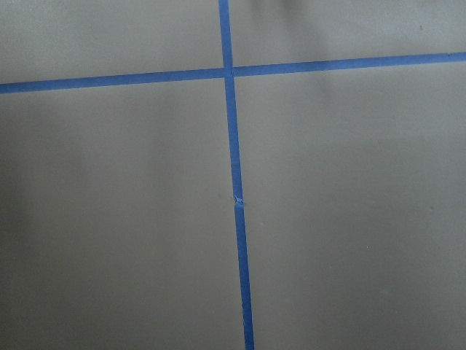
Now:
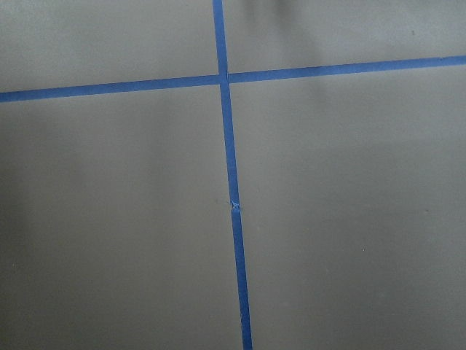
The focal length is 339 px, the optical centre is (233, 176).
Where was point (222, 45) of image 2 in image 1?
[227, 38]
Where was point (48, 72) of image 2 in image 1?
[50, 63]
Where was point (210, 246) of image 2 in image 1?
[213, 241]
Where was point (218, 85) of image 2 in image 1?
[222, 79]
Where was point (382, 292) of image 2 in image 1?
[385, 290]
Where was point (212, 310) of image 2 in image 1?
[214, 305]
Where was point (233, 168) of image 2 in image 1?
[237, 162]
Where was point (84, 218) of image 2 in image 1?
[86, 212]
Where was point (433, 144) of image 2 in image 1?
[439, 140]
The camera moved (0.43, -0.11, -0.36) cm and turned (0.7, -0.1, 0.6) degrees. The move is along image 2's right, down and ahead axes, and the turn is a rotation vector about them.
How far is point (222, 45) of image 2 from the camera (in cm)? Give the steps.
Same point in image 1: (227, 38)
Lens distortion: small
With the camera's turn undone = (227, 38) rotated by (-0.7, 0.1, -0.6) degrees = (226, 43)
Parallax in x = 226 − 222 = 4 px, too small to triangulate
Depth by eye ≈ 35.2 cm
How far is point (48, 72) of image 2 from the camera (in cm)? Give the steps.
Same point in image 1: (50, 63)
Lens distortion: small
With the camera's turn undone = (50, 63) rotated by (-0.7, 0.1, -0.6) degrees = (50, 70)
Parallax in x = 50 − 48 = 2 px, too small to triangulate
Depth by eye ≈ 34.8 cm
